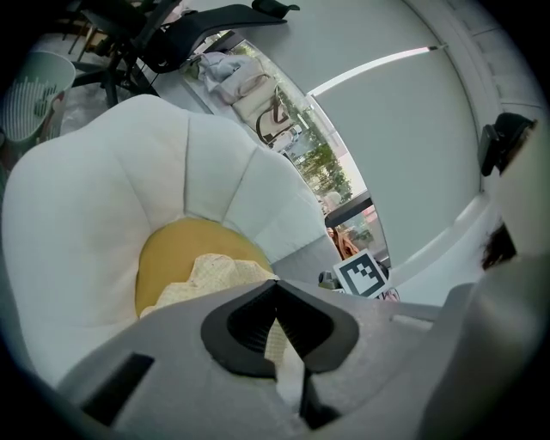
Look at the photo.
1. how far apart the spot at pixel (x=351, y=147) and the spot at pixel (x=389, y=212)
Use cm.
approx 60.3 cm
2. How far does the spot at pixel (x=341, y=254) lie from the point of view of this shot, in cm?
Looks like 82.8 cm.
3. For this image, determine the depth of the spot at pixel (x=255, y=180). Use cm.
Estimated at 44.1 cm.
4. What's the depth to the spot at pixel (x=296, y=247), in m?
The camera is 0.504 m from the spot at pixel (x=296, y=247).
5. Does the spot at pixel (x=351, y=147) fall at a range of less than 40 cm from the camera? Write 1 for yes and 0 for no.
0
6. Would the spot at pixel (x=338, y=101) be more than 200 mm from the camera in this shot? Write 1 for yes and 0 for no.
1
